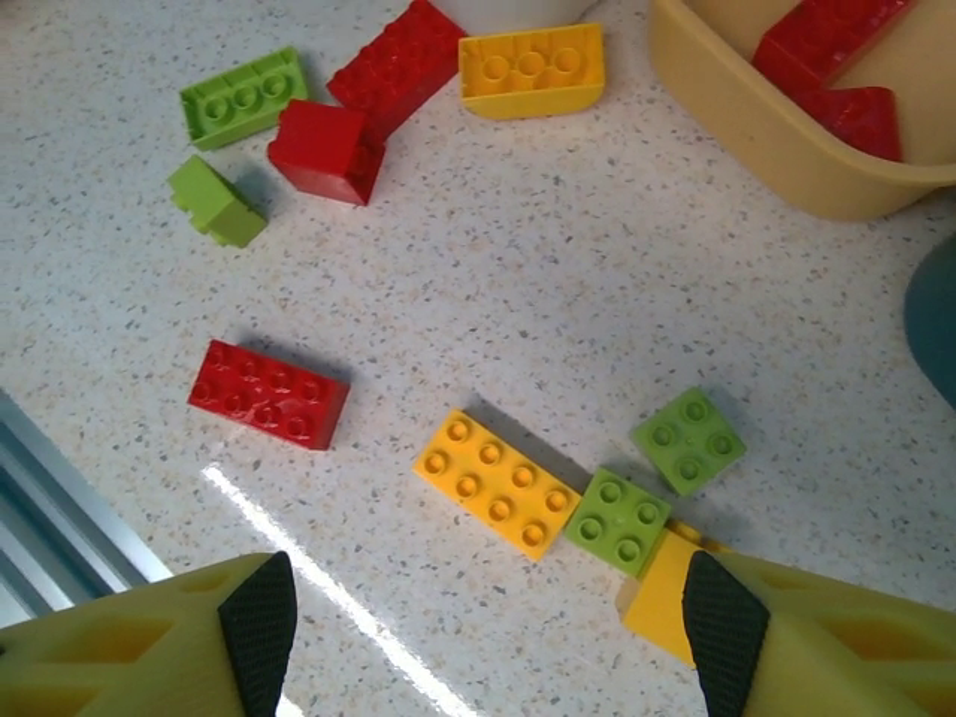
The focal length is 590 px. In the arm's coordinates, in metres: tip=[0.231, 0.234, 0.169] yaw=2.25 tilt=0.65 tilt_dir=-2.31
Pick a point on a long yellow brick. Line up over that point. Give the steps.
Long yellow brick: pixel (496, 484)
Spot straight below the gripper: (530, 517)
Gap right in the picture ≈ -0.014 m
Gap up in the picture ≈ 0.013 m
Picture right, in the arm's axes = (cos(yaw), sin(yaw)) = (cos(2.25), sin(2.25)) = (-0.628, 0.778)
Picture up, in the arm's axes = (-sin(yaw), cos(yaw)) = (-0.778, -0.628)
Move = gap right × picture right + gap up × picture up = -0.014 × (-0.628, 0.778) + 0.013 × (-0.778, -0.628) = (-0.001, -0.019) m
New position = tip + move = (0.231, 0.234) + (-0.001, -0.019) = (0.230, 0.215) m
Length of the move = √((-0.001)² + (-0.019)²) = 0.019 m
Already lined up (within 0.02 m)? 0.019 < 0.02, so yes
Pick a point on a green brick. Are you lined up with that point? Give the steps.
Green brick: pixel (622, 522)
Spot straight below the gripper: (530, 517)
Gap right in the picture ≈ 0.034 m
Gap up in the picture ≈ -0.002 m
Picture right, in the arm's axes = (cos(yaw), sin(yaw)) = (cos(2.25), sin(2.25)) = (-0.628, 0.778)
Picture up, in the arm's axes = (-sin(yaw), cos(yaw)) = (-0.778, -0.628)
Move = gap right × picture right + gap up × picture up = 0.034 × (-0.628, 0.778) + (-0.002) × (-0.778, -0.628) = (-0.020, 0.028) m
New position = tip + move = (0.231, 0.234) + (-0.020, 0.028) = (0.211, 0.262) m
Length of the move = √((-0.020)² + 0.028²) = 0.034 m
Lined up (within 0.02 m)? 0.034 ≥ 0.02, so no
